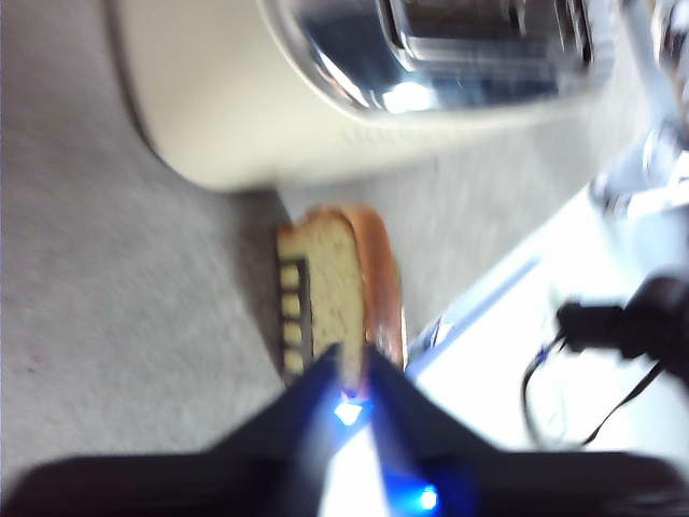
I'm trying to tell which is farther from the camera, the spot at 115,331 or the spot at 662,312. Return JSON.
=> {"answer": "spot at 662,312"}
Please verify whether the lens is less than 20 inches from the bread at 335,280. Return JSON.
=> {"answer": true}
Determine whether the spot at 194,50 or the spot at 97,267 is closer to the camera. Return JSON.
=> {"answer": "spot at 194,50"}
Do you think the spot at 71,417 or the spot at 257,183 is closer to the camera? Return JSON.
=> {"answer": "spot at 71,417"}
